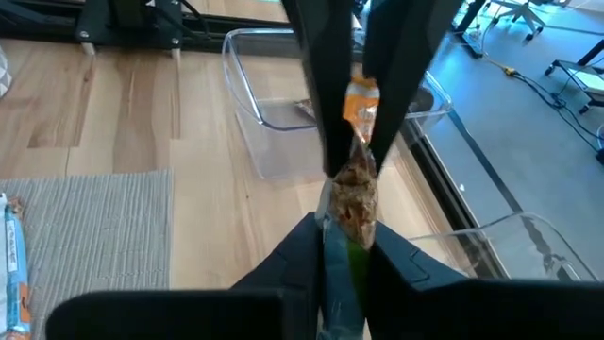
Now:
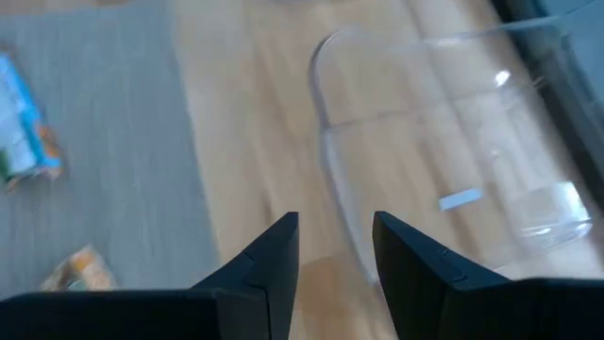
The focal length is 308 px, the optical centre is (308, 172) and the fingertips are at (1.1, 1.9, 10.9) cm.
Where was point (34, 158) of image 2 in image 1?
[6, 323]
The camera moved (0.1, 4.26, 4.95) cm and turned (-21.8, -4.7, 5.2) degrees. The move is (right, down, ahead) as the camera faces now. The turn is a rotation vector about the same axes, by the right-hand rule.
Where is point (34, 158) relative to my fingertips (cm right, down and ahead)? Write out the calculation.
Same point in image 1: (6, 323)
Lens distortion: small
Corrected for the turn = (6, 323) rotated by (21.8, 4.7, -5.2) degrees = (87, 211)
Shift in x = 87 − 34 = 53 px
Pixels from centre = 87 − 308 = -221 px
Depth = (focal length × move right − pixels from centre × move ahead) / shift = (308 × 0.1 − (-221) × 4.95) / 53 = (30.8 − (-1093.95)) / 53 = 1124.75 / 53 = 21.2 cm
Right of the camera ≈ -19.2 cm
Down from the camera ≈ -1.0 cm
From the fingertips = (right, down, depth) − fingertips = (-19.2, -1.0, 21.2) − (1.1, 1.9, 10.9) = (-20.3, -2.9, 10.3) cm
Between the fingers? no
